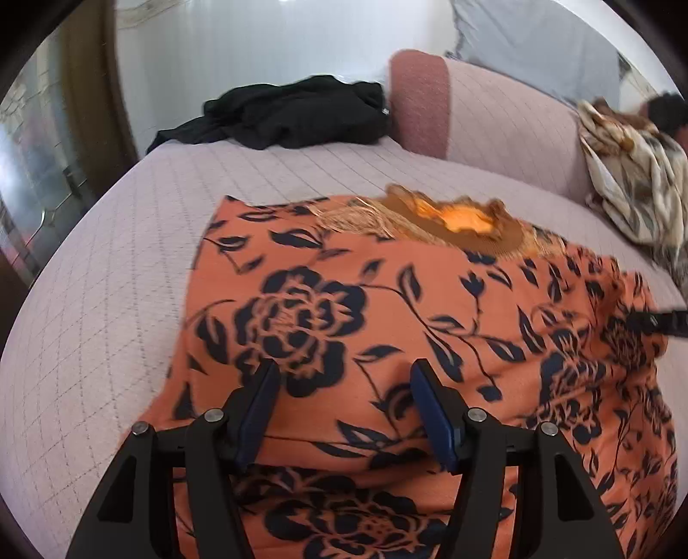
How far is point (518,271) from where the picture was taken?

Approx. 6.6 in

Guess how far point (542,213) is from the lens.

Approx. 11.8 in

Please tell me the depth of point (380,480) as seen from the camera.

Approx. 3.6 in

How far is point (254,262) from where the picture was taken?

Approx. 6.3 in

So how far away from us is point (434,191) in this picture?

Approx. 11.4 in

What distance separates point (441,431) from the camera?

Approx. 2.7 in

